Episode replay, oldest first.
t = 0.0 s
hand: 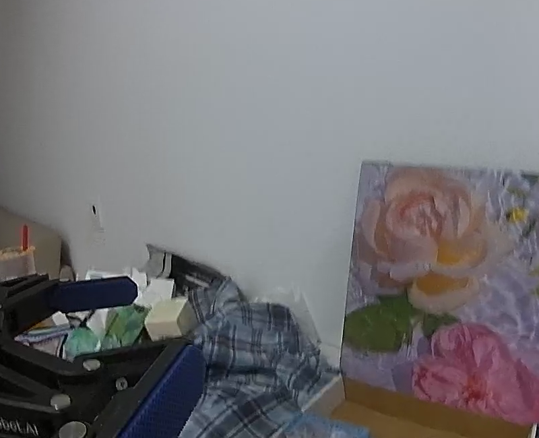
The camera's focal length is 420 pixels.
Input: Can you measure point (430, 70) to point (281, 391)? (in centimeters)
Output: 43.5
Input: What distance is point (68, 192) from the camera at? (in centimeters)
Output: 121.5
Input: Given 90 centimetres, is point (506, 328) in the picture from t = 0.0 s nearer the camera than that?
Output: Yes
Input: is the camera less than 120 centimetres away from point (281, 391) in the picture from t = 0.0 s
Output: Yes
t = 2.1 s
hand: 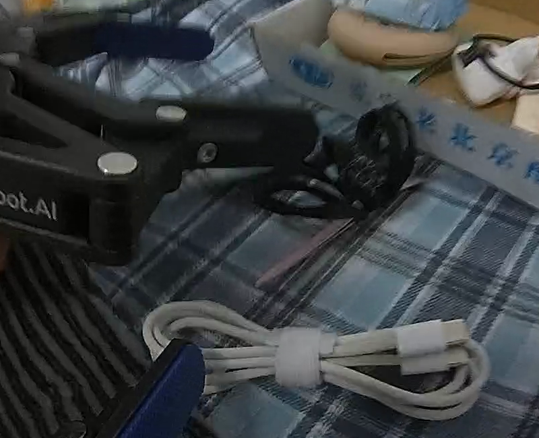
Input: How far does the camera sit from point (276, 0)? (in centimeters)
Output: 29.9
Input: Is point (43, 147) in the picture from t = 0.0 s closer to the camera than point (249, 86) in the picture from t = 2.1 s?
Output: No
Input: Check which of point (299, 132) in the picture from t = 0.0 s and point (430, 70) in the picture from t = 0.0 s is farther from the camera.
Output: point (299, 132) in the picture from t = 0.0 s
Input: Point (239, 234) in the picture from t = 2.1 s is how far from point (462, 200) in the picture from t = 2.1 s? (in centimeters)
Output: 9.5
